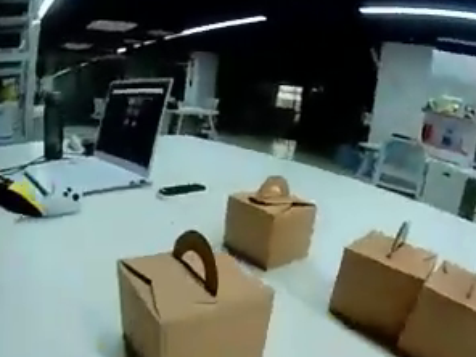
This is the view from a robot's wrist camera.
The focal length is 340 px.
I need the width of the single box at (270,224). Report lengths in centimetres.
13.3 centimetres.

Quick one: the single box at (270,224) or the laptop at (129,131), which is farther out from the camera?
The laptop.

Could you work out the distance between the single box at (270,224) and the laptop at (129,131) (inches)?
23.2 inches.

